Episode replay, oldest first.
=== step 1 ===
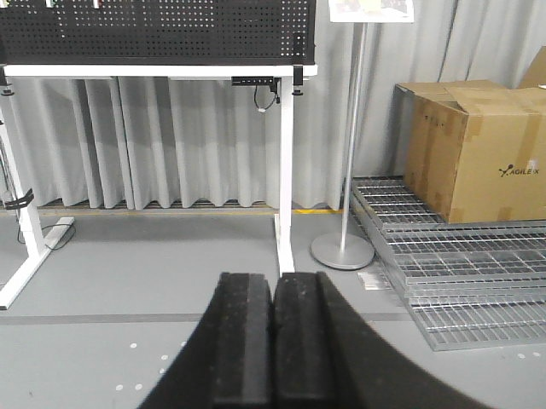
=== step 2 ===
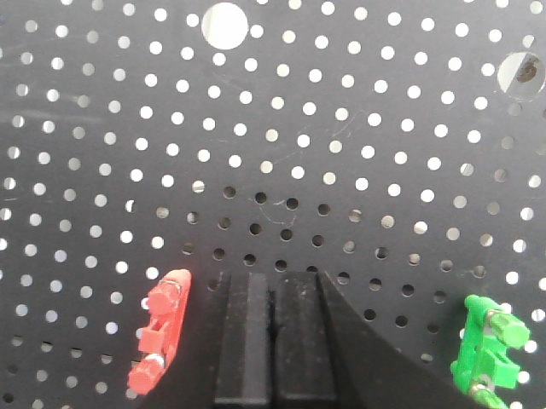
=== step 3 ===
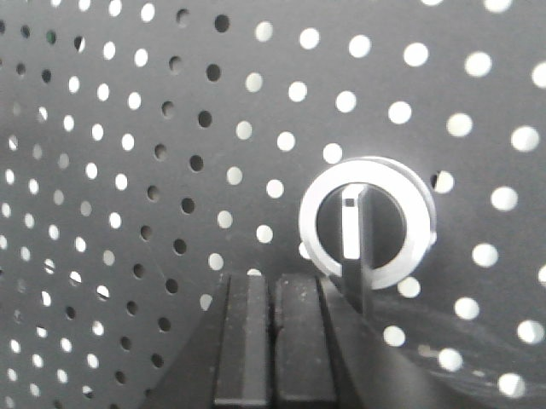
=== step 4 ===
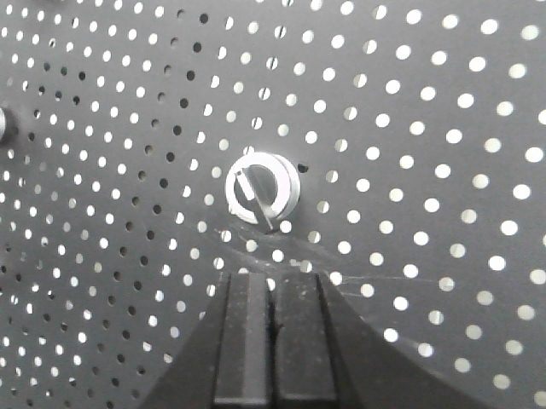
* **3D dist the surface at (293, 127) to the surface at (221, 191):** 0.2 ft
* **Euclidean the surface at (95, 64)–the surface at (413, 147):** 0.7 ft
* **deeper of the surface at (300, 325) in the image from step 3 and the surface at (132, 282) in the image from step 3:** The surface at (132, 282) in the image from step 3
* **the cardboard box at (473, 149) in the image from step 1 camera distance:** 5.2 ft
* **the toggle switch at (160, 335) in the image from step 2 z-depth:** 0.6 ft
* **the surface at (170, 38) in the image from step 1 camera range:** 4.1 ft
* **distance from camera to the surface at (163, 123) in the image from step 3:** 0.5 ft
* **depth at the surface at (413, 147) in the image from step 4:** 0.6 ft
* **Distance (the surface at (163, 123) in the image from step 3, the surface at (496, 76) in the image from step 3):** 0.4 ft
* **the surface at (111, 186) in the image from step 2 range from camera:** 0.7 ft
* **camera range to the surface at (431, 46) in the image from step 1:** 6.9 ft
